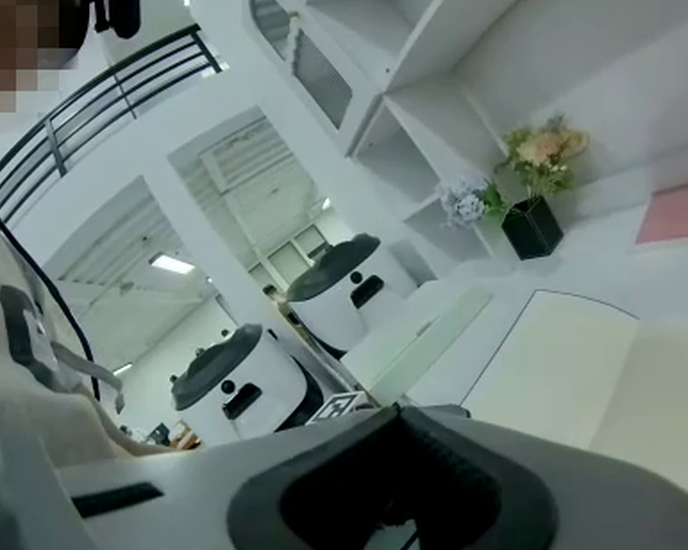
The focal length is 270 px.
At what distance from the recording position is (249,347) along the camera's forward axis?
1.10m

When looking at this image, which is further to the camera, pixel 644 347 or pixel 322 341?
pixel 322 341

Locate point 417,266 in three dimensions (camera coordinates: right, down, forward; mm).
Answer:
(368, -42, 1333)

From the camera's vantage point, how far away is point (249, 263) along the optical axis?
458.5 centimetres

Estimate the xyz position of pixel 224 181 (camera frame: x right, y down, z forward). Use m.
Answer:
(-1.356, -1.030, 2.928)

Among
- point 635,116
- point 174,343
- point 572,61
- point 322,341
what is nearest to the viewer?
point 635,116

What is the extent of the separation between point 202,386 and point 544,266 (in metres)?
1.18

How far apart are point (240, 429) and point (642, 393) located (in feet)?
3.81

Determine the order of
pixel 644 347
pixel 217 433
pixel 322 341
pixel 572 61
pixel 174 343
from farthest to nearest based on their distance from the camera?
1. pixel 174 343
2. pixel 322 341
3. pixel 217 433
4. pixel 572 61
5. pixel 644 347

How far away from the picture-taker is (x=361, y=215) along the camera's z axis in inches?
65.09

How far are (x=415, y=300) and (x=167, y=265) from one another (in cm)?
362.1

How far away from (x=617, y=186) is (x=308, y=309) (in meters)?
1.18

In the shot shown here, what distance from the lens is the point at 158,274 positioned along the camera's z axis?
387.6cm

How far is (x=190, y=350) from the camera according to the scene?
5.07 metres

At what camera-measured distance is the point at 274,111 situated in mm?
1792

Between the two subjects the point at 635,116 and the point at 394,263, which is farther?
the point at 394,263

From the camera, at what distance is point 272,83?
1.53 metres

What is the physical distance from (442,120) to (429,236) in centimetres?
36.5

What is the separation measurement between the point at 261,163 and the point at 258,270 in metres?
2.15

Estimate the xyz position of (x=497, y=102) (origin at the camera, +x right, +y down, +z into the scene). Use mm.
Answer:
(359, -434, 531)

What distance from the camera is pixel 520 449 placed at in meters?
0.06

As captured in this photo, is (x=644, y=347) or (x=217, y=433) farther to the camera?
(x=217, y=433)

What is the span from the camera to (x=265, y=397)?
103.8 cm
